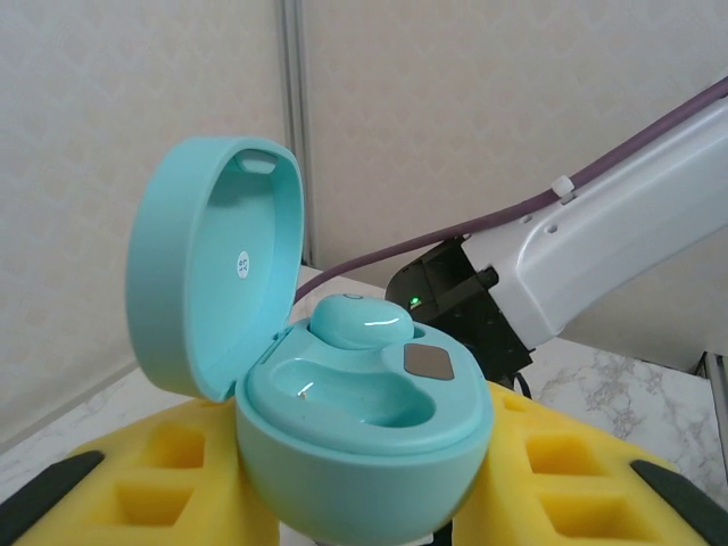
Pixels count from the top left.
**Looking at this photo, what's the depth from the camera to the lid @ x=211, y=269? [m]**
It's 0.080 meters away.

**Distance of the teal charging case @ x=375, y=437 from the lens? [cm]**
The depth is 6.2 centimeters.

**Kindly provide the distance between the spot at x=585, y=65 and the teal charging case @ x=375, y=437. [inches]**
Roughly 26.5 inches.

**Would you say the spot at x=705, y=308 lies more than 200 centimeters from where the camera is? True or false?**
False

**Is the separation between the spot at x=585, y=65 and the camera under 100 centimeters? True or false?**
True

